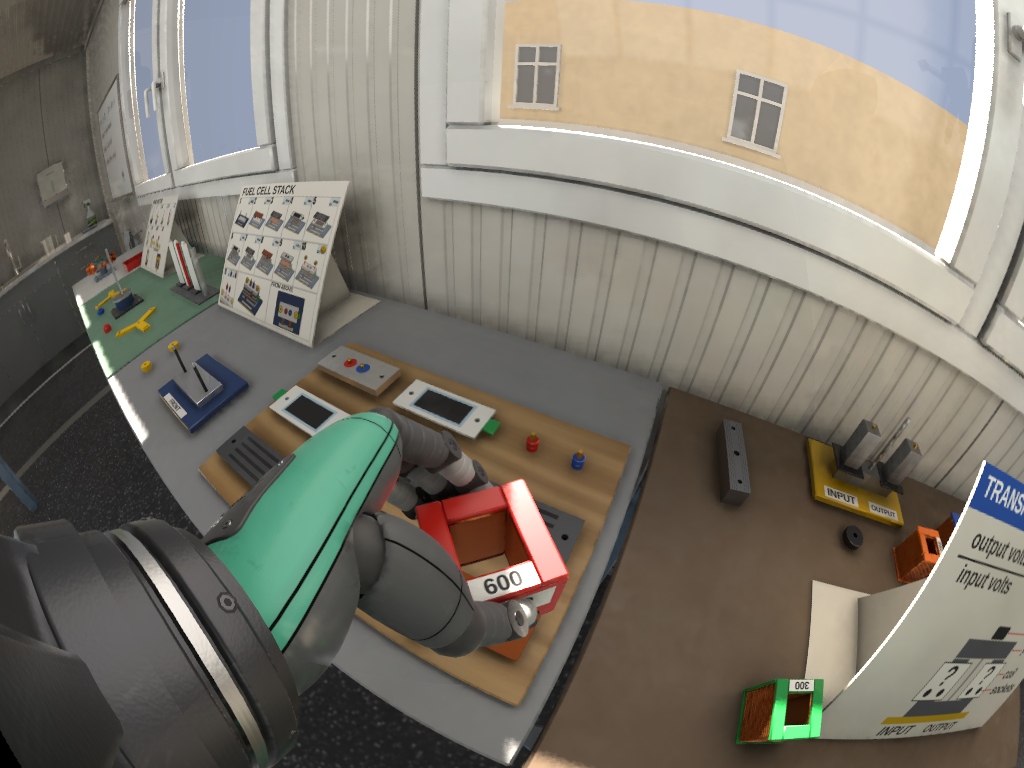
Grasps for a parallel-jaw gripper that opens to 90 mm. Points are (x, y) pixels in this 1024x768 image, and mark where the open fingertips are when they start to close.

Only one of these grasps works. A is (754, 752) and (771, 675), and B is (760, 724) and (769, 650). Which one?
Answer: A

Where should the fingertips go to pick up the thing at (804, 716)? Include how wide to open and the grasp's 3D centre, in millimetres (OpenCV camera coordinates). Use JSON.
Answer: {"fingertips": [[773, 752], [782, 675]], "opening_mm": 79, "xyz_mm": [240, 296, 194]}

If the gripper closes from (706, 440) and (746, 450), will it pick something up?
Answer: Yes

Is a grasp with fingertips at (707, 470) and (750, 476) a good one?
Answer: Yes

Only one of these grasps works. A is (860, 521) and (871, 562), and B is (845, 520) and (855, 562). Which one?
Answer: B

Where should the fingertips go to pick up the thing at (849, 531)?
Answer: [[839, 525], [859, 556]]

